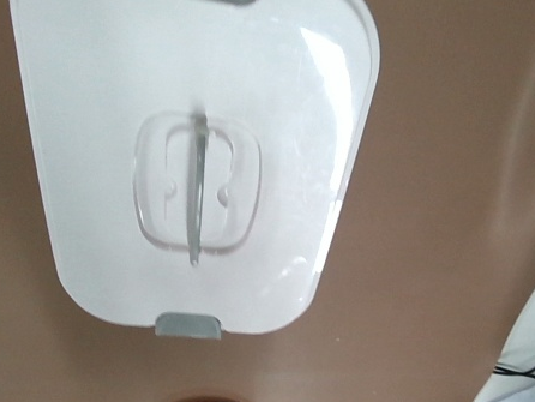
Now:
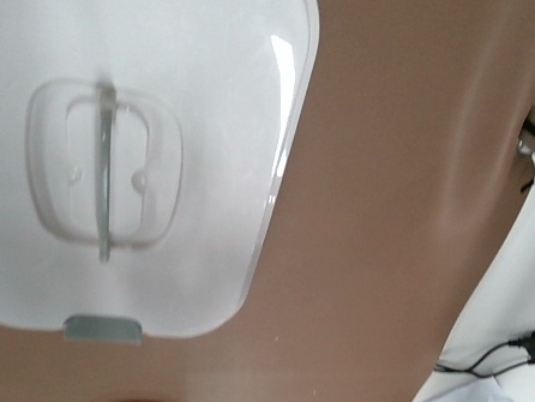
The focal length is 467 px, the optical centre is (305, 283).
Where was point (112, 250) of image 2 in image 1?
[199, 255]
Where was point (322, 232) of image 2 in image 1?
[381, 237]
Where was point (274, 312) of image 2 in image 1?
[335, 314]
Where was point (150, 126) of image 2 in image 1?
[234, 147]
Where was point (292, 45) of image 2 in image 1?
[356, 71]
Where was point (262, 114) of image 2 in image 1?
[329, 133]
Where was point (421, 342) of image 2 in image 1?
[480, 344]
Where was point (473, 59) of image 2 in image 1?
[525, 69]
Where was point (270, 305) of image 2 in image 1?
[332, 307]
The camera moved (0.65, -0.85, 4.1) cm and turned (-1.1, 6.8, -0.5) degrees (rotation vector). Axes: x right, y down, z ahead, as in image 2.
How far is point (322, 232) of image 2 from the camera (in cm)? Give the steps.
Match in image 1: (381, 237)
Lens distortion: small
Without the rotation = (381, 237) rotated by (1.1, -6.8, 0.5) degrees = (325, 229)
Disparity in x = 325 − 322 = 3 px, too small to triangulate
Depth by eye ≈ 57.4 cm
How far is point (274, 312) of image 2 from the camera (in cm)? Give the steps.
Match in image 1: (335, 314)
Lens distortion: small
Without the rotation = (335, 314) rotated by (1.1, -6.8, 0.5) degrees = (279, 305)
Disparity in y = 305 − 312 = -7 px, too small to triangulate
Depth by eye ≈ 65.5 cm
